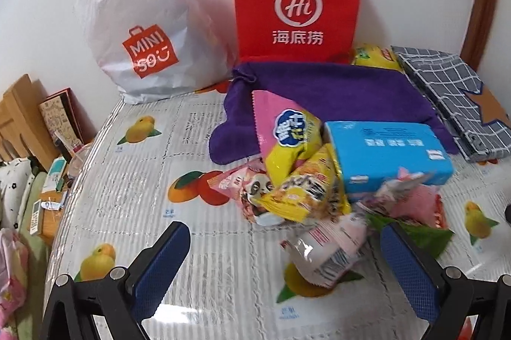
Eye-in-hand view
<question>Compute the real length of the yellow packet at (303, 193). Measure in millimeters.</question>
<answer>About 63 millimeters.</answer>
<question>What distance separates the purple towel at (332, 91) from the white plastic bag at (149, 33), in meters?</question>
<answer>Straight line: 0.349 meters.</answer>
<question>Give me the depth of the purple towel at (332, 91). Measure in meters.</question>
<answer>I'd say 0.419 meters.</answer>
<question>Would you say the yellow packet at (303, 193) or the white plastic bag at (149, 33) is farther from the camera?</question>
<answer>The white plastic bag is further.</answer>
